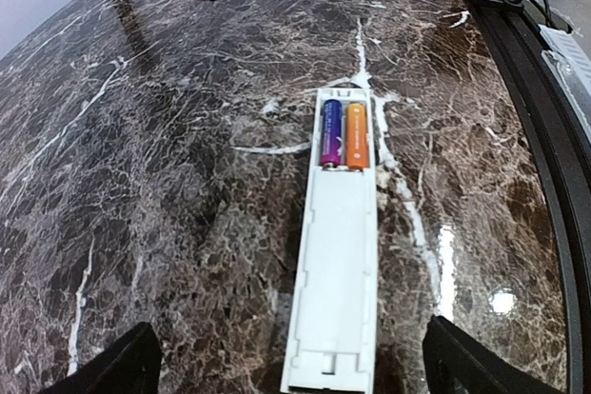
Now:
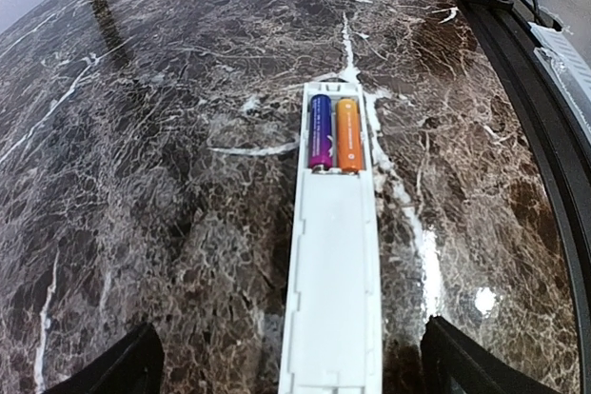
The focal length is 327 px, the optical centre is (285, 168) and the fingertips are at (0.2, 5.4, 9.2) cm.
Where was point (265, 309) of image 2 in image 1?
[278, 289]
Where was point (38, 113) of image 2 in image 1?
[70, 113]
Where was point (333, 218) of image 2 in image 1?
[339, 209]
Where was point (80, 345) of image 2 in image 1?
[113, 321]
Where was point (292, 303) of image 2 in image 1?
[300, 280]
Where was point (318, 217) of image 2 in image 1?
[325, 208]
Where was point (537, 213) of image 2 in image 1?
[532, 210]
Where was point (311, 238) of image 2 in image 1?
[319, 226]
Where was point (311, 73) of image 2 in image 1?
[326, 78]
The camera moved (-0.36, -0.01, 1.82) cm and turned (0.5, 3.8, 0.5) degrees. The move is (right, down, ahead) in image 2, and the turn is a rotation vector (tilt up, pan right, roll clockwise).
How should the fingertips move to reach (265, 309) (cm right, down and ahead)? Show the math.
Same point in image 1: (278, 289)
Lens distortion: too large to triangulate
Estimated depth ≈ 11.3 cm
Right of the camera ≈ -0.7 cm
Down from the camera ≈ 5.2 cm
From the fingertips = (right, down, depth) - fingertips = (-0.7, 5.2, 11.3) - (0.2, 5.4, 9.2) = (-0.9, -0.2, 2.1) cm
Would the fingertips close on that exact spot? no
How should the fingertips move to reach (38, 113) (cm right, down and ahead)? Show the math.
Same point in image 1: (70, 113)
Lens distortion: too large to triangulate
Estimated depth ≈ 20.7 cm
Right of the camera ≈ -19.7 cm
Down from the camera ≈ -4.4 cm
From the fingertips = (right, down, depth) - fingertips = (-19.7, -4.4, 20.7) - (0.2, 5.4, 9.2) = (-19.9, -9.8, 11.5) cm
Would the fingertips close on that exact spot? no
